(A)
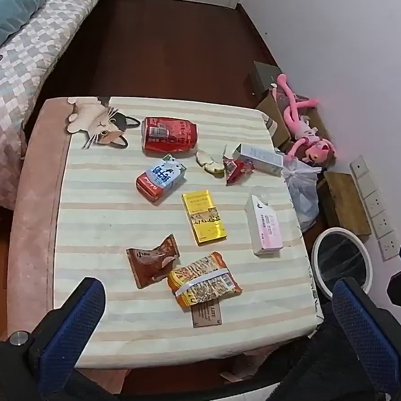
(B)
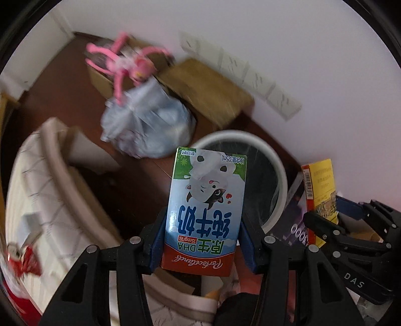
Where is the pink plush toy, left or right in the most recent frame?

Left

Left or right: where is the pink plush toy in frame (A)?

Right

